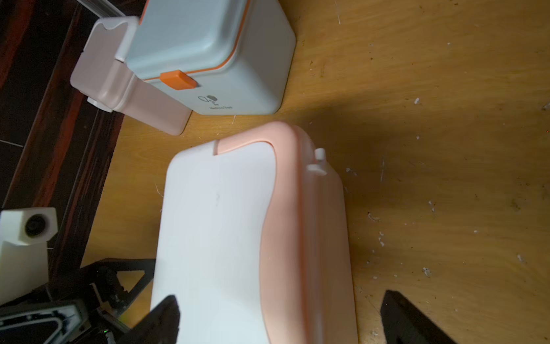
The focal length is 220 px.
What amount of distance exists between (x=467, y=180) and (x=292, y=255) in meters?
0.210

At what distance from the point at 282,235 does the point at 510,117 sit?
0.262m

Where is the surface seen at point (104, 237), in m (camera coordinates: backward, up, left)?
(-0.553, -0.154, 0.427)

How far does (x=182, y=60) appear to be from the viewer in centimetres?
28.5

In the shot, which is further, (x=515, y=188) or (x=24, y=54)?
(x=24, y=54)

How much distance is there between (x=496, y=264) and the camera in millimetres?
199

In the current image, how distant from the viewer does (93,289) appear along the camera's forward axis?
23.7 centimetres

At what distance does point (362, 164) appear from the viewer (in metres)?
0.283

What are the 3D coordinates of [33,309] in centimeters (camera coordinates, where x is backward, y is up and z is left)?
(-15.7, -9.2, 17.2)

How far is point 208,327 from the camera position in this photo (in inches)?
6.24

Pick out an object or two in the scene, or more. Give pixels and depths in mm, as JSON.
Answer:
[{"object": "pink handle", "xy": [279, 223], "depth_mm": 147}]

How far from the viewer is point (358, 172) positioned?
0.282m

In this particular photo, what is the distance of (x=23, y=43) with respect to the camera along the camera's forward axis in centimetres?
54.5

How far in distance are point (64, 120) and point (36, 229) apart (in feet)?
1.853

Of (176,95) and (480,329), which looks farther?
(176,95)

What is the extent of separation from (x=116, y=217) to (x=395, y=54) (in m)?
0.657

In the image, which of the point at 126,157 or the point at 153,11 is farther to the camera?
the point at 126,157

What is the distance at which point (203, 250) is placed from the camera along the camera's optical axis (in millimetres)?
176
